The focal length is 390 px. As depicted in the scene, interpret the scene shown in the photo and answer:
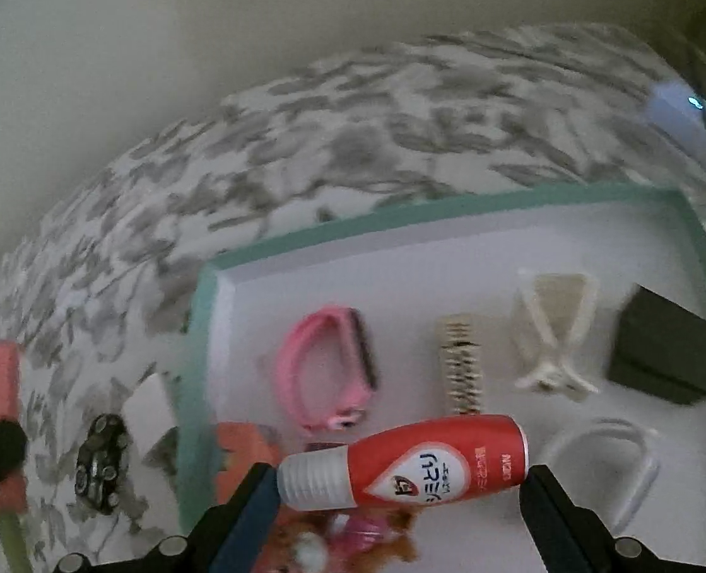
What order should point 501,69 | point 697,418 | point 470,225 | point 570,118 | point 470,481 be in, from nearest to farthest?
point 470,481 → point 697,418 → point 470,225 → point 570,118 → point 501,69

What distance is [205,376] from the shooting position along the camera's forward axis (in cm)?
21.0

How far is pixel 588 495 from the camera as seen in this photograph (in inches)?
5.15

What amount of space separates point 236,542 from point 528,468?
0.270 feet

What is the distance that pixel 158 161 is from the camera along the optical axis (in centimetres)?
40.2

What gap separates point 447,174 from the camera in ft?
0.815

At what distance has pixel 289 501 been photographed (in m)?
0.100

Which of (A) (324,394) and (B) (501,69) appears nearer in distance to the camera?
(A) (324,394)

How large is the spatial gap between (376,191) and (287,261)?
7.5 centimetres

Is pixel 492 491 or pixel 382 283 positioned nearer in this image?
pixel 492 491

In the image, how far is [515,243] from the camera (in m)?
0.204

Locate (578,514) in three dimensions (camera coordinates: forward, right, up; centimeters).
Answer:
(7.0, 5.5, -5.3)

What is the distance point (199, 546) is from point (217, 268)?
19.2 centimetres

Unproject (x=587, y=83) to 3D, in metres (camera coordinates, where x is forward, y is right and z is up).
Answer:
(0.266, 0.195, 0.194)

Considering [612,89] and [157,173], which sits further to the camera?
[157,173]

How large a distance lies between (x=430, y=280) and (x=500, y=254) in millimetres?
42

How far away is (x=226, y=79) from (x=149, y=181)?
16.8cm

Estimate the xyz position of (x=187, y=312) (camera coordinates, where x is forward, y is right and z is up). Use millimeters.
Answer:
(262, -119, -14)

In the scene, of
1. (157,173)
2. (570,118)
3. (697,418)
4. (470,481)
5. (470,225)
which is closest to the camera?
(470,481)

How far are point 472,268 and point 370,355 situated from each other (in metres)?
0.074

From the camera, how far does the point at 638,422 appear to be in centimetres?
13.8

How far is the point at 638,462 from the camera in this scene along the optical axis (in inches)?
4.24

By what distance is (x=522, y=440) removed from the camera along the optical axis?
0.316 feet
